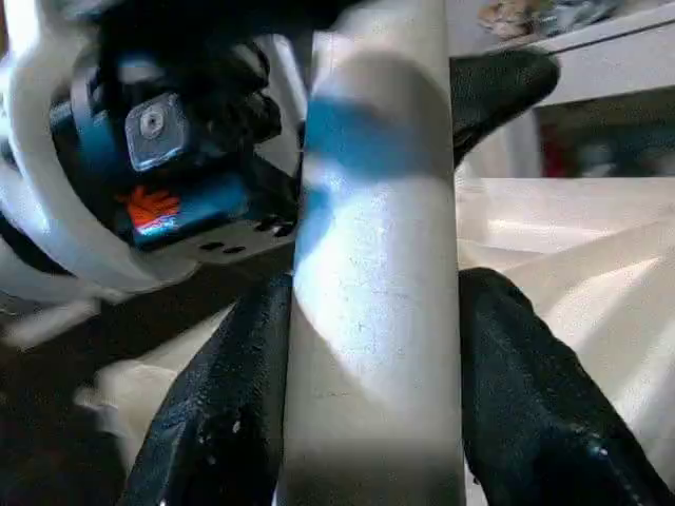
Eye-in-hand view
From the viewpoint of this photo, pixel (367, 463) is 82 millimeters away.
